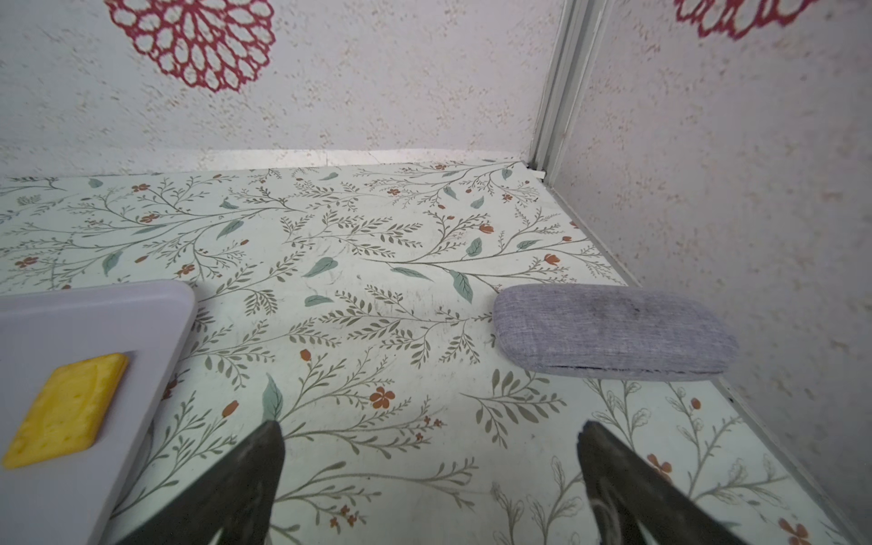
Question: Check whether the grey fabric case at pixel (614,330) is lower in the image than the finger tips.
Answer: No.

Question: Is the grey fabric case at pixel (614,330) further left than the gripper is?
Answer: No.

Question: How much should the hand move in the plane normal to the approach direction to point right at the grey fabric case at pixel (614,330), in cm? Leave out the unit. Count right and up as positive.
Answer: 11.5, -3.3

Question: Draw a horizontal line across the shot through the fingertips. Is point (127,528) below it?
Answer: Yes.

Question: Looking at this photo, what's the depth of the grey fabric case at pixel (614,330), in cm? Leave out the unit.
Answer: 19.5

